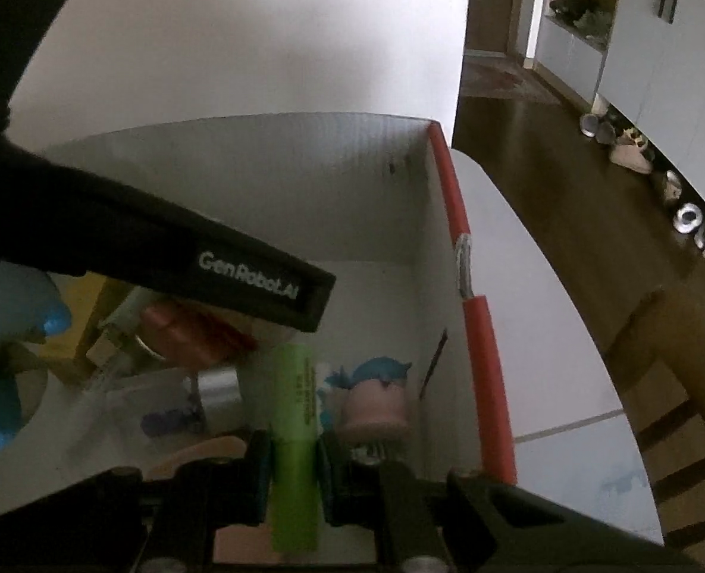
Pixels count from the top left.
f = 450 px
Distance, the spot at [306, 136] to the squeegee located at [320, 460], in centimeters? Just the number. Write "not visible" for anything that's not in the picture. not visible
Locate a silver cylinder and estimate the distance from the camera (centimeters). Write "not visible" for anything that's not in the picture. [219, 391], 18.3 cm
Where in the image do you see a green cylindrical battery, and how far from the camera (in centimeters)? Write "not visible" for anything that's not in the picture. [296, 444], 13.1 cm
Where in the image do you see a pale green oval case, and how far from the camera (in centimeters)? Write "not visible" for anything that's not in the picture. not visible
